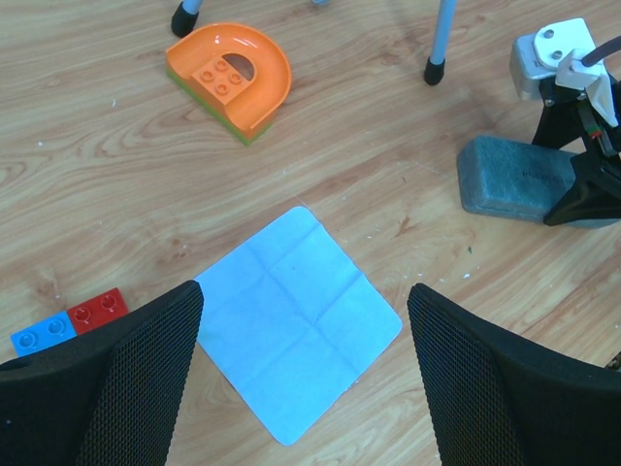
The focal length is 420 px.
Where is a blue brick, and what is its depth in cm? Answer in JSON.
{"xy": [41, 335], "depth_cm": 24.4}
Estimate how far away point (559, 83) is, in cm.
27.1
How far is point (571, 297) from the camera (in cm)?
39.5
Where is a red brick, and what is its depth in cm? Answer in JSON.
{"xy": [101, 311], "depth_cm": 25.7}
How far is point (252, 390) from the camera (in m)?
0.301
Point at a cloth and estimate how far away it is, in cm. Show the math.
Position in the image: (298, 316)
Endpoints: (231, 252), (347, 389)
Size in pixels = sqrt((347 - 231)^2 + (389 - 252)^2) = 180 px
Real size ≈ 13.7 cm
Depth = focal length * real size / size in pixels = 420 * 13.7 / 180 = 32.0 cm
